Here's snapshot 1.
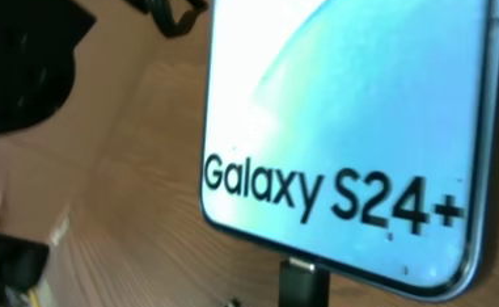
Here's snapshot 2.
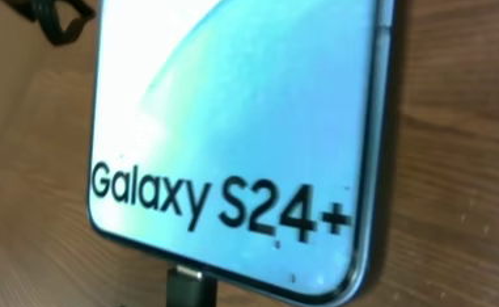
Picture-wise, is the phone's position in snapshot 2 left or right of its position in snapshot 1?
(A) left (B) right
A
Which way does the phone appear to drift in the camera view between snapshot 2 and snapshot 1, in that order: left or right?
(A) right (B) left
A
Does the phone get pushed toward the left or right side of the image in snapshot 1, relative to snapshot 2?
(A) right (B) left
A
